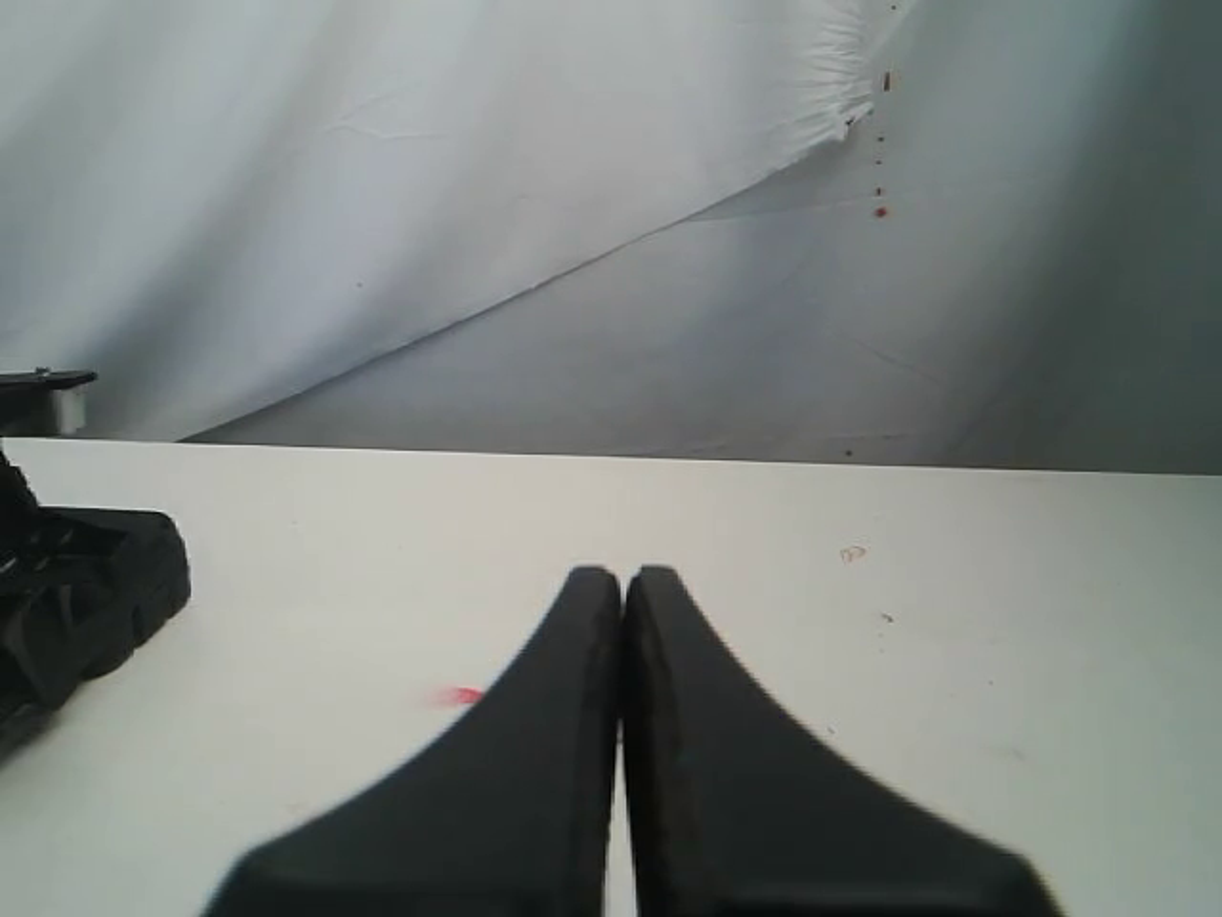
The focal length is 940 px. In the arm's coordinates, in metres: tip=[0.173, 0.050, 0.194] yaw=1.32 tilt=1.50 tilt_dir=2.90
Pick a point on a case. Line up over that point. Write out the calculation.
Case: at (86, 583)
Spot straight below the gripper: below the picture
Error right in the picture ~ -0.257 m
Error up in the picture ~ 0.288 m
Picture right, in the arm's axes = (cos(yaw), sin(yaw)) = (cos(1.32), sin(1.32)) = (0.248, 0.969)
Picture up, in the arm's axes = (-sin(yaw), cos(yaw)) = (-0.969, 0.248)
Move = error right * picture right + error up * picture up = -0.257 * (0.248, 0.969) + 0.288 * (-0.969, 0.248) = (-0.343, -0.178) m
New position = tip + move = (0.173, 0.050) + (-0.343, -0.178) = (-0.170, -0.128) m
Length of the move = sqrt((-0.343)**2 + (-0.178)**2) = 0.386 m
Lined up before the move (within 0.02 m)? 0.386 >= 0.02, so no
